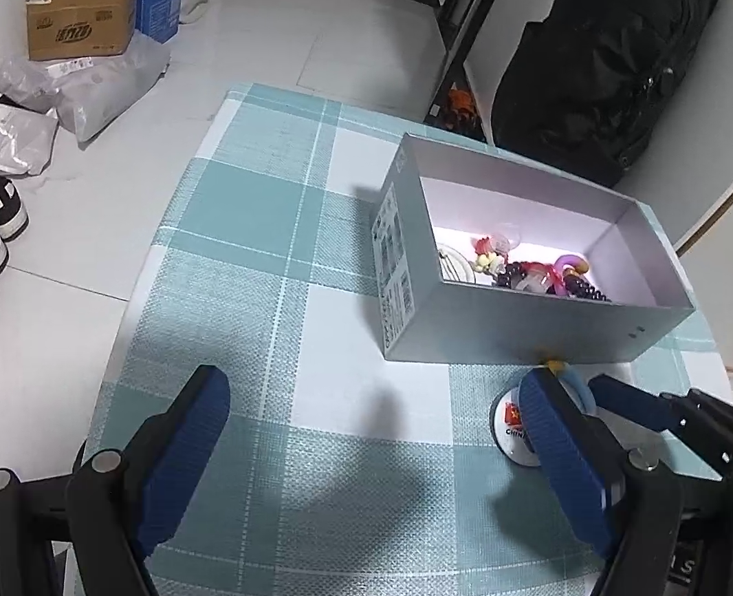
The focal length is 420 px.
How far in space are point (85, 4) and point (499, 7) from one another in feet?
3.85

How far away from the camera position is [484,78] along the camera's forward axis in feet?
3.73

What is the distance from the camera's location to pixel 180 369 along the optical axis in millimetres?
162

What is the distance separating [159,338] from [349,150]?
0.597 feet

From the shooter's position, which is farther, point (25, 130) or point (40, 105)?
point (40, 105)

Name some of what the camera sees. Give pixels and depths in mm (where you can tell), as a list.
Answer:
- black backpack [608, 58]: 388 mm
- box [511, 319]: 174 mm
- badge [515, 433]

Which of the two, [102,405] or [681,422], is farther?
[681,422]

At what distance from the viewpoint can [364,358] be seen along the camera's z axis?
0.19m

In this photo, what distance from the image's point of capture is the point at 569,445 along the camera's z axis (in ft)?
0.26

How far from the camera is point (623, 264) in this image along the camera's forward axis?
0.838 ft

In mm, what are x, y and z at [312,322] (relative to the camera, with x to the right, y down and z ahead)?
(-25, 11, 195)

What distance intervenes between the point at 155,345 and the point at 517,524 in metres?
0.18

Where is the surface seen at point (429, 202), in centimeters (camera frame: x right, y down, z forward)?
(3.6, -5.4, 23.6)

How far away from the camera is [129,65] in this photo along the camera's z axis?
762mm

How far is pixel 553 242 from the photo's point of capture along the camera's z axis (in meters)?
0.28

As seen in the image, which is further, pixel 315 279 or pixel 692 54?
pixel 692 54

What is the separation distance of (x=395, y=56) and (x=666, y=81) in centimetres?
120.9

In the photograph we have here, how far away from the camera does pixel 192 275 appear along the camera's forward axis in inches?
7.37
